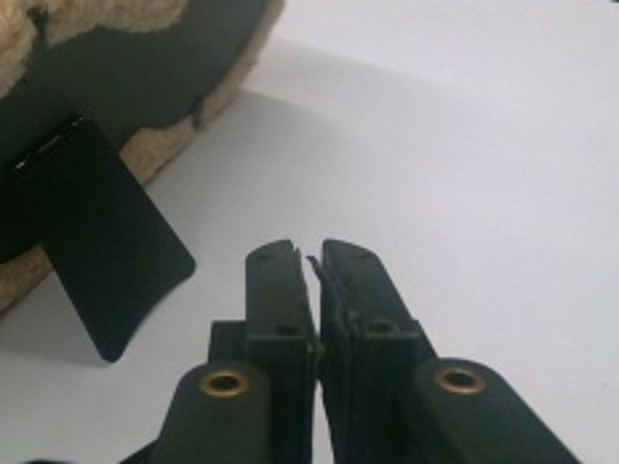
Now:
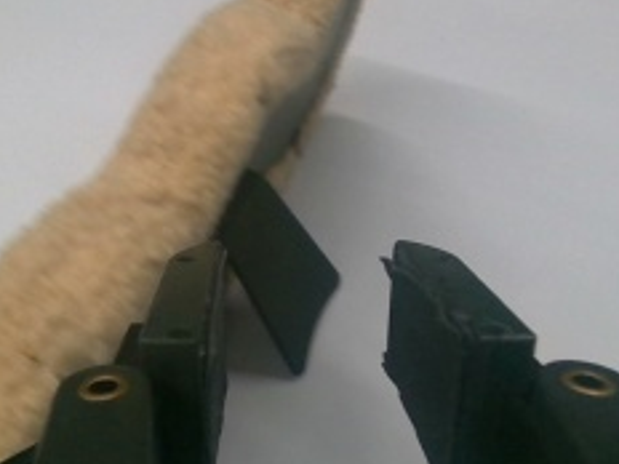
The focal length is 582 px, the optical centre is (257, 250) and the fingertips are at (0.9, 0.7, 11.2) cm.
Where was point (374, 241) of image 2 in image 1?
[248, 228]
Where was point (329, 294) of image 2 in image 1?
[178, 281]
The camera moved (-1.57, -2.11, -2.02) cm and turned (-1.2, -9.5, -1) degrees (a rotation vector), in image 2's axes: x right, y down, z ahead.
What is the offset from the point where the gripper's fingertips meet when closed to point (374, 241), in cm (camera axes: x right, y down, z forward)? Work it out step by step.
Same point in image 1: (248, 228)
Lens distortion: small
Corrected for the turn = (248, 228) rotated by (1.2, 9.5, 1) degrees = (346, 216)
Shift in x = 346 - 374 = -28 px
Pixels from centre = 346 - 257 = 89 px
Depth = (focal length · move right - pixels from centre · move ahead) / shift = (582 · (-1.57) - 89 · (-2.02)) / (-28) = (-913.74 - (-179.78)) / (-28) = -733.96 / (-28) = 26.2 cm
Right of the camera = (x - centre x) · depth / focal length = (374 - 257) · 26.2 / 582 = 5.3 cm
Down from the camera = (y - centre y) · depth / focal length = (241 - 250) · 26.2 / 582 = -0.4 cm
Offset = (right, down, depth) - fingertips = (5.3, -0.4, 26.2) - (0.9, 0.7, 11.2) = (4.4, -1.1, 15.0) cm
Would the fingertips close on that exact spot? no
